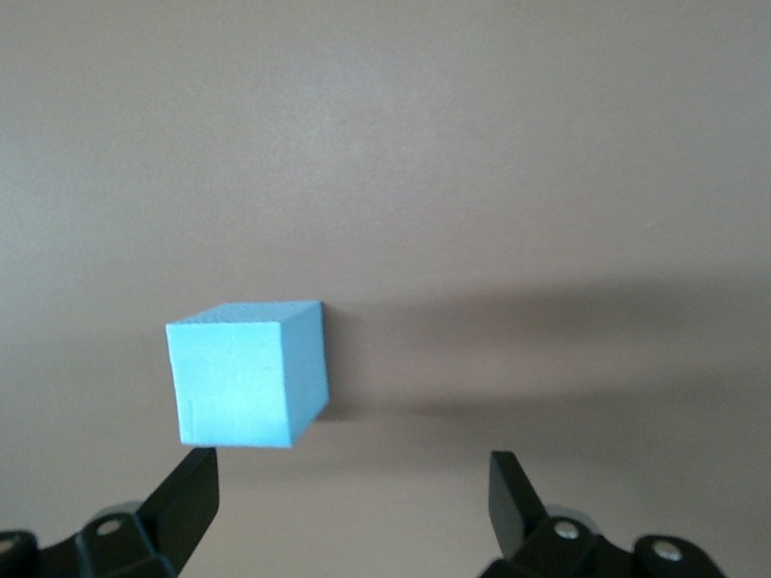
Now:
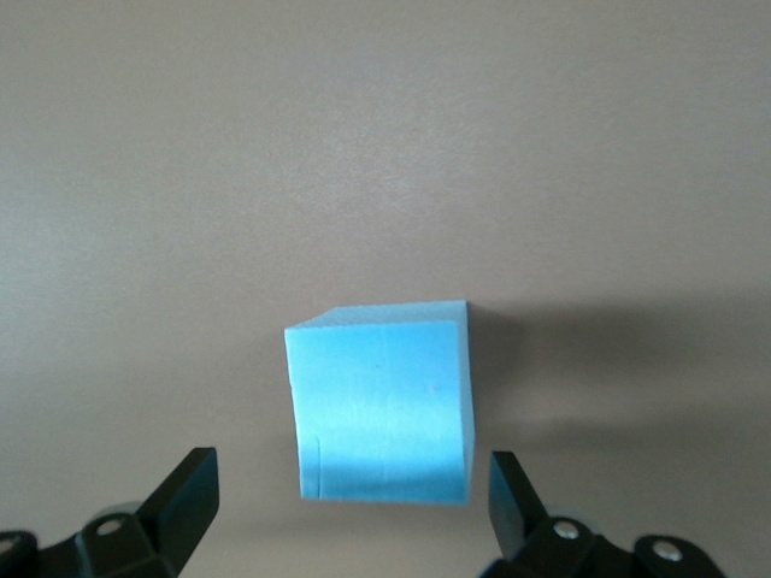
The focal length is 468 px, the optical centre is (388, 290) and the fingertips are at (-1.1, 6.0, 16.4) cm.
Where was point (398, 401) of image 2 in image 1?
[243, 377]
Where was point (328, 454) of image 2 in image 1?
[198, 412]
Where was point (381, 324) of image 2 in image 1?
[231, 323]
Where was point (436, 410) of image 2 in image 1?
[268, 383]
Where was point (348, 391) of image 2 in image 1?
[211, 370]
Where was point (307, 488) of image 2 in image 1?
[185, 436]
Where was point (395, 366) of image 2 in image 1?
[241, 353]
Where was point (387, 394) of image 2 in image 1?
[236, 372]
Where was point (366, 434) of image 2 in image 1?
[223, 399]
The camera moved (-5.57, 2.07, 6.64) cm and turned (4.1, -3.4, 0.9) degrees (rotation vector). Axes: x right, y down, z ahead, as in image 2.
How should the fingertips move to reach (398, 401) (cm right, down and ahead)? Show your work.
Match in image 1: (243, 377)
Lens distortion: small
Corrected for the turn = (243, 377) rotated by (-4.1, 3.4, -0.9) degrees = (273, 413)
Parallax in x = 273 - 398 = -125 px
Pixels from centre = 273 - 388 = -115 px
Depth = (focal length * move right - pixels from centre * move ahead) / parallax = (468 * (-5.57) - (-115) * 6.64) / (-125) = (-2606.76 - (-763.6)) / (-125) = -1843.16 / (-125) = 14.7 cm
Right of the camera = (x - centre x) * depth / focal length = (398 - 388) * 14.7 / 468 = 0.3 cm
Down from the camera = (y - centre y) * depth / focal length = (401 - 290) * 14.7 / 468 = 3.5 cm
Offset = (right, down, depth) - fingertips = (0.3, 3.5, 14.7) - (-1.1, 6.0, 16.4) = (1.4, -2.5, -1.7) cm
If I closed now, would that point be between the fingertips? no
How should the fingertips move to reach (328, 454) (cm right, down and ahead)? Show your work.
Match in image 1: (198, 412)
Lens distortion: small
Corrected for the turn = (198, 412) rotated by (-4.1, 3.4, -0.9) degrees = (228, 448)
Parallax in x = 228 - 328 = -100 px
Pixels from centre = 228 - 388 = -160 px
Depth = (focal length * move right - pixels from centre * move ahead) / parallax = (468 * (-5.57) - (-160) * 6.64) / (-100) = (-2606.76 - (-1062.4)) / (-100) = -1544.36 / (-100) = 15.4 cm
Right of the camera = (x - centre x) * depth / focal length = (328 - 388) * 15.4 / 468 = -2.0 cm
Down from the camera = (y - centre y) * depth / focal length = (454 - 290) * 15.4 / 468 = 5.4 cm
Offset = (right, down, depth) - fingertips = (-2.0, 5.4, 15.4) - (-1.1, 6.0, 16.4) = (-0.9, -0.6, -1.0) cm
If I closed now, would that point be between the fingertips? yes
